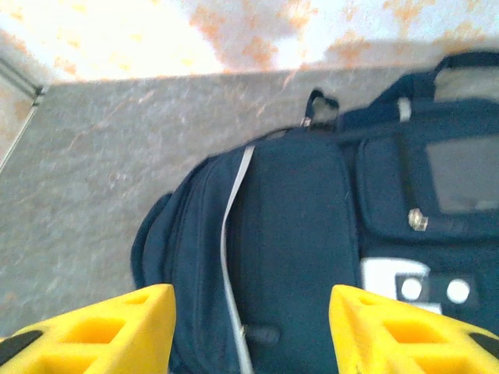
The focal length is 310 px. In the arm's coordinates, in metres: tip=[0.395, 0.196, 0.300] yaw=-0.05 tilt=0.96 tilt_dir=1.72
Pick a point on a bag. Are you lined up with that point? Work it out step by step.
Bag: pixel (375, 199)
Where the gripper would land, going straight down: (316, 326)
Gap right in the picture: about 0.068 m
Gap up in the picture: about 0.112 m
Picture right, in the arm's axes = (cos(yaw), sin(yaw)) = (cos(-0.05), sin(-0.05)) = (0.999, -0.050)
Picture up, in the arm's axes = (-sin(yaw), cos(yaw)) = (0.050, 0.999)
Move = gap right * picture right + gap up * picture up = 0.068 * (0.999, -0.050) + 0.112 * (0.050, 0.999) = (0.074, 0.108) m
New position = tip + move = (0.395, 0.196) + (0.074, 0.108) = (0.469, 0.304) m
Length of the move = sqrt(0.074^2 + 0.108^2) = 0.131 m
Lined up (within 0.02 m)? 0.131 >= 0.02, so no
